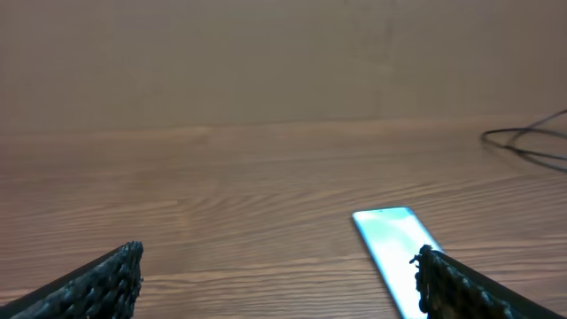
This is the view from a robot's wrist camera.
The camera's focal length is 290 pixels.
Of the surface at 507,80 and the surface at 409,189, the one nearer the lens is the surface at 409,189.
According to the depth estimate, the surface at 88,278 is 7.1 cm from the camera.
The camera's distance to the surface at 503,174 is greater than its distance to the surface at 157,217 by 8.9 cm.
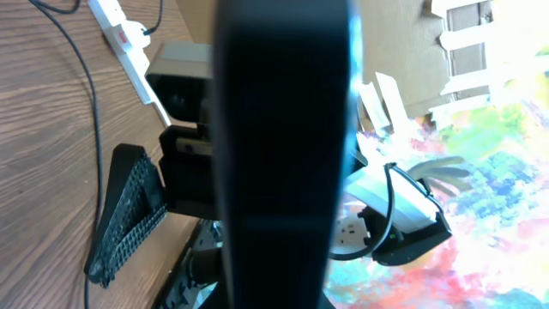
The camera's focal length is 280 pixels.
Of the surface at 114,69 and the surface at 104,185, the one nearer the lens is the surface at 104,185.
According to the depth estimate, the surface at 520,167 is 99.5 cm from the camera.
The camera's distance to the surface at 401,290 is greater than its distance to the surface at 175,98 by 120.7 cm.
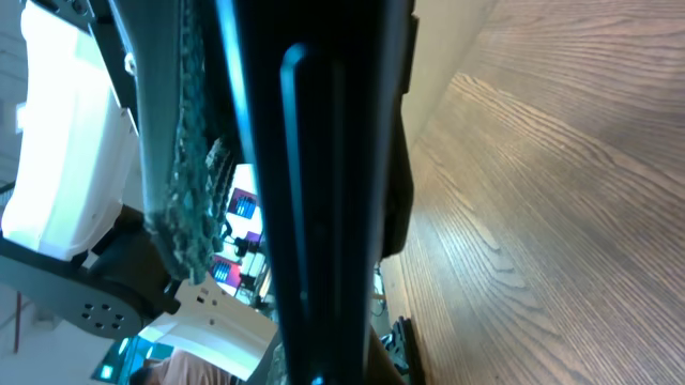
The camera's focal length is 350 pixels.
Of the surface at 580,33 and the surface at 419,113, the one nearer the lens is the surface at 580,33.
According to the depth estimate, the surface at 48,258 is 25.5 cm from the camera.
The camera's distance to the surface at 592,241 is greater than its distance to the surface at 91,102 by 11.5 cm.
